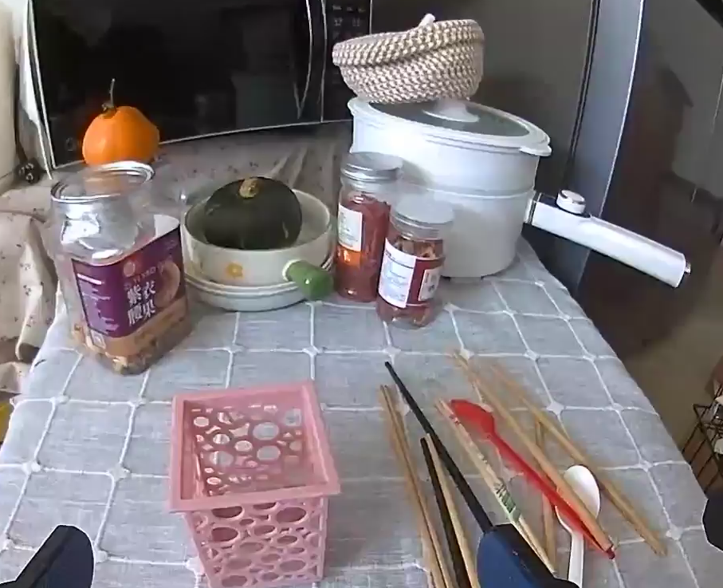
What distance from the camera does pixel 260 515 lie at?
21.0 centimetres

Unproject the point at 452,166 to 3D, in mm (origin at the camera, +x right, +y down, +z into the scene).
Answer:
(95, -133, 490)

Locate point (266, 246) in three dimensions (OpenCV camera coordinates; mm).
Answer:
(-90, -47, 464)

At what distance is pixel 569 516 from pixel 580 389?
0.167 meters

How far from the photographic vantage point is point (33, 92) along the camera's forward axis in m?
0.460

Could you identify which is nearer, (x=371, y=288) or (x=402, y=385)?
(x=402, y=385)

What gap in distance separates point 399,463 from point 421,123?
338 mm

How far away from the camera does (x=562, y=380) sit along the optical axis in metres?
0.450

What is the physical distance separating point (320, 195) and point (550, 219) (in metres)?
0.390

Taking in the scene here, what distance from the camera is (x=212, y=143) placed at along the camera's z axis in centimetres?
66.1

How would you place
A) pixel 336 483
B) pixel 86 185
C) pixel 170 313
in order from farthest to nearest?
1. pixel 170 313
2. pixel 86 185
3. pixel 336 483

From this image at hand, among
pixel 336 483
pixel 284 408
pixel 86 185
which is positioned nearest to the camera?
pixel 336 483

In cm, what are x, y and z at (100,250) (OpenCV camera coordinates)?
(-19.7, -4.1, 33.6)

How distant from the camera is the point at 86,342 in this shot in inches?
15.41

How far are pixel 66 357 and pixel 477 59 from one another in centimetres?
53.5

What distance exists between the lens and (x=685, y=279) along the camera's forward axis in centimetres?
49.7

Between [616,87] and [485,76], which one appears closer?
[616,87]

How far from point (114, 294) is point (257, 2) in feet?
1.459

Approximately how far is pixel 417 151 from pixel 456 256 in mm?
127

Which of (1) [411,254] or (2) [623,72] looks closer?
(1) [411,254]

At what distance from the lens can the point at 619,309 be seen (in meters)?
0.880

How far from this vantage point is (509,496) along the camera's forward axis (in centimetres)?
31.8

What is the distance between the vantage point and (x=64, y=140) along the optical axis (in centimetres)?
50.2
